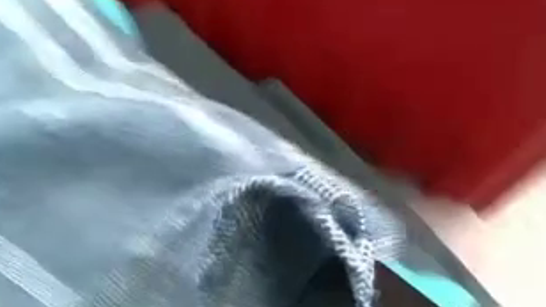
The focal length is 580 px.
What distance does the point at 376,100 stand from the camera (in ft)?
1.000

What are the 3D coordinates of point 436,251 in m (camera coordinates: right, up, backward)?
(0.093, -0.055, -0.319)

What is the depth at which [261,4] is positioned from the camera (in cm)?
29.9

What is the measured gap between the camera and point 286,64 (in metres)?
0.321

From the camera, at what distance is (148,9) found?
0.334 meters

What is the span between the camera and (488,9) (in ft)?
0.760

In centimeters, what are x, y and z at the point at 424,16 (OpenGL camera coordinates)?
(6.6, 5.9, -25.0)

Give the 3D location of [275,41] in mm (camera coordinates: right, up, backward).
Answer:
(2, 60, -313)

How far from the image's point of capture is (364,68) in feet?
0.961

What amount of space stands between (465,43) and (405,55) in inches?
1.26

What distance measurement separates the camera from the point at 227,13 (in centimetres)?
31.6

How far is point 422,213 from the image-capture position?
34.2 centimetres

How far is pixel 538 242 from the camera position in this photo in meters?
0.353
